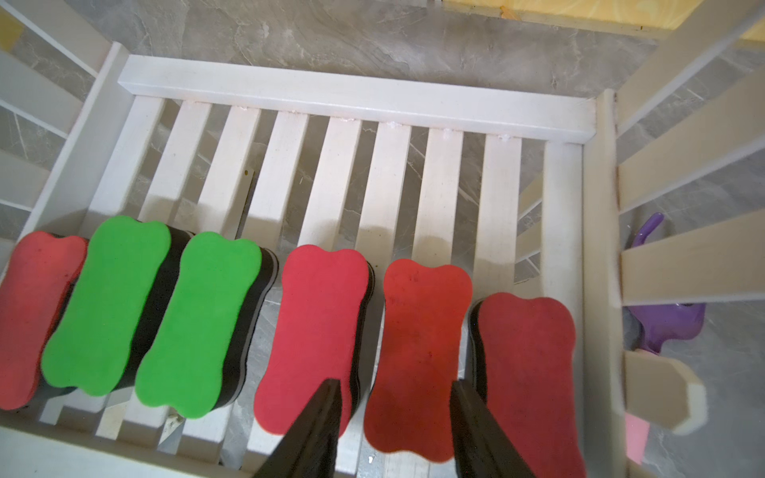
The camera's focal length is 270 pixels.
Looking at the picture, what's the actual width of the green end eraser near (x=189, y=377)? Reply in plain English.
It's about 3.8 centimeters across.
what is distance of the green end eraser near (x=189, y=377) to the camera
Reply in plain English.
It's 11.1 centimeters away.
